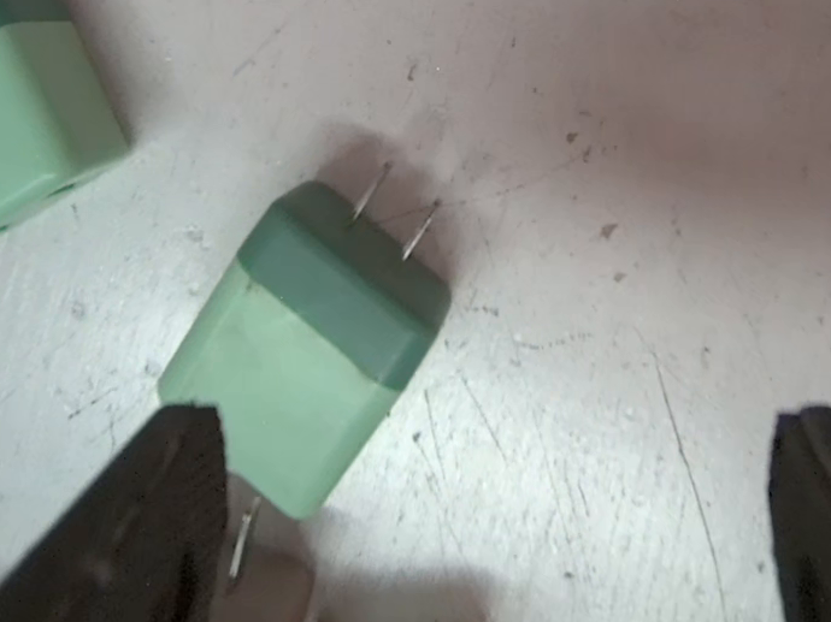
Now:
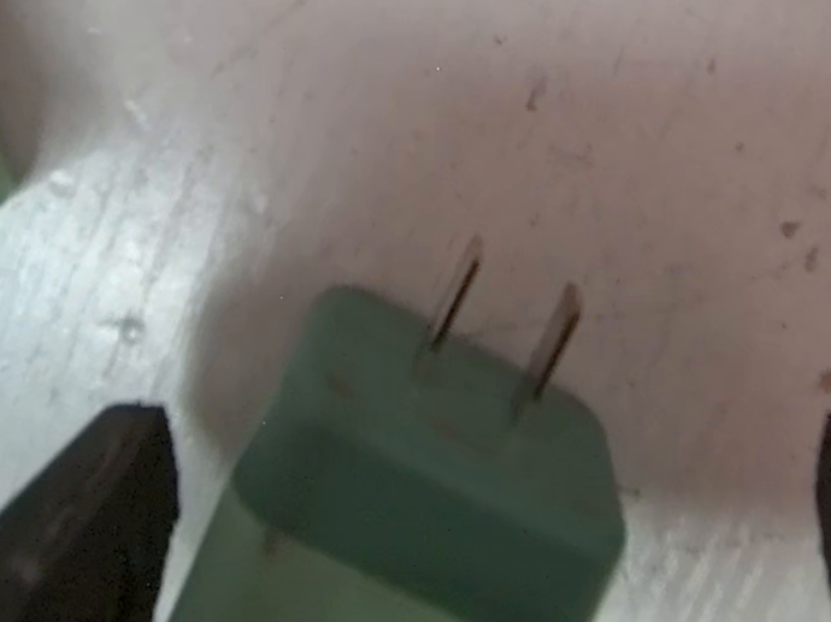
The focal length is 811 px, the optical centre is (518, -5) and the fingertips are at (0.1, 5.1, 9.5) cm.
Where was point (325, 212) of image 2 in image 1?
[298, 151]
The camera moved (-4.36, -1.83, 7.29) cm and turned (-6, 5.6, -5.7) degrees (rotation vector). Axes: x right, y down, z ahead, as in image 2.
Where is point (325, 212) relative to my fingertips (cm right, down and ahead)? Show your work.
Same point in image 1: (298, 151)
Lens distortion: small
Corrected for the turn = (298, 151) rotated by (6, -5.6, 5.7) degrees = (203, 41)
Parallax in y = 41 - 212 = -171 px
Pixels from centre = 41 - (-5) = 46 px
Depth = (focal length * move down - pixels from centre * move ahead) / parallax = (811 * (-1.83) - 46 * 7.29) / (-171) = (-1484.13 - 335.34) / (-171) = -1819.47 / (-171) = 10.6 cm
Right of the camera: about -2.5 cm
Down from the camera: about 2.6 cm
Offset = (right, down, depth) - fingertips = (-2.5, 2.6, 10.6) - (0.1, 5.1, 9.5) = (-2.6, -2.5, 1.1) cm
Between the fingers? no
